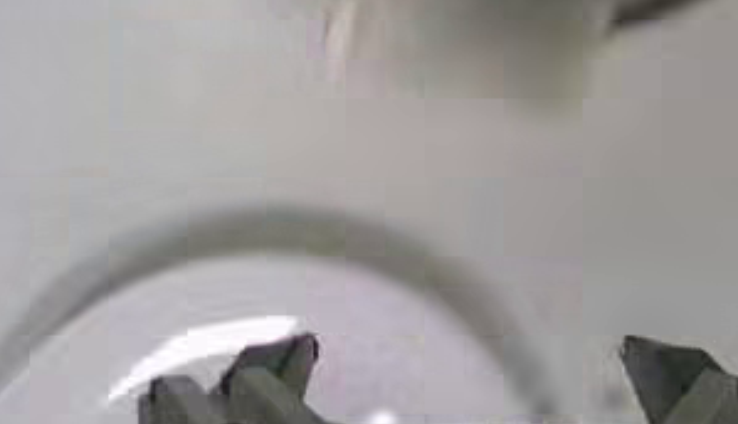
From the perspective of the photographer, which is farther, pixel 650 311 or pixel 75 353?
pixel 650 311

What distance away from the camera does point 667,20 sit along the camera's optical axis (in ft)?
1.51

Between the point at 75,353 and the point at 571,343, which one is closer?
the point at 75,353

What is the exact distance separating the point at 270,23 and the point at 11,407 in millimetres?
231

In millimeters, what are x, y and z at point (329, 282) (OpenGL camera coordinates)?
(-20, -37, -437)

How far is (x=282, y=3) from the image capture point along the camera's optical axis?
43.6 cm

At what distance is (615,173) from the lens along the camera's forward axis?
0.46 m

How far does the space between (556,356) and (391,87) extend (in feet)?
0.58

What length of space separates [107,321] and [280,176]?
0.11 m

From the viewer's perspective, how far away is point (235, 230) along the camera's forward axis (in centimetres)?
43.7

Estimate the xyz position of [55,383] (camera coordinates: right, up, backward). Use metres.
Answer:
(-0.154, -0.084, -0.418)

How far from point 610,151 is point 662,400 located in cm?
29.8

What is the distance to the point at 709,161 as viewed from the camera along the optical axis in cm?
46.6

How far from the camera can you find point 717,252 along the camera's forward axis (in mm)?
468

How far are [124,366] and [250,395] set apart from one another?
0.27 meters

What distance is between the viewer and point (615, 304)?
463 mm

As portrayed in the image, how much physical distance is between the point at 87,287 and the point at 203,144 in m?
0.09

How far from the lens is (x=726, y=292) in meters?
0.47

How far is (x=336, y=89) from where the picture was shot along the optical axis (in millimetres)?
441

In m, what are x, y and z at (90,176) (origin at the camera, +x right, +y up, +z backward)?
(-0.143, 0.019, -0.429)
